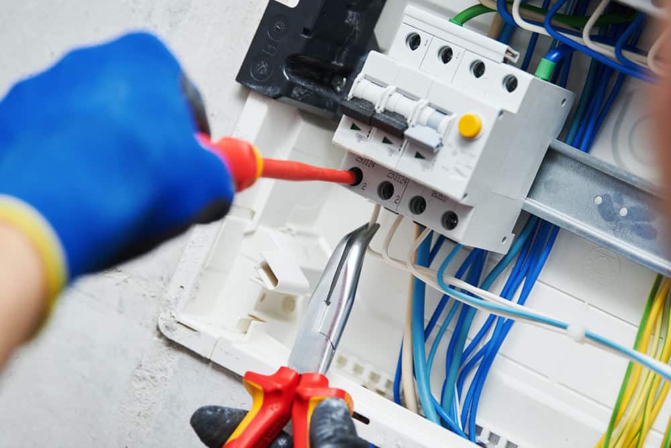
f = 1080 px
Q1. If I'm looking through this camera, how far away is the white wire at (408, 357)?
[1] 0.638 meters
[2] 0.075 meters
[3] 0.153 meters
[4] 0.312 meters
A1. 1

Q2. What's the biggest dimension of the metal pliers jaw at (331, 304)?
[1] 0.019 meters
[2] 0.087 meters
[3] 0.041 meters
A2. 2

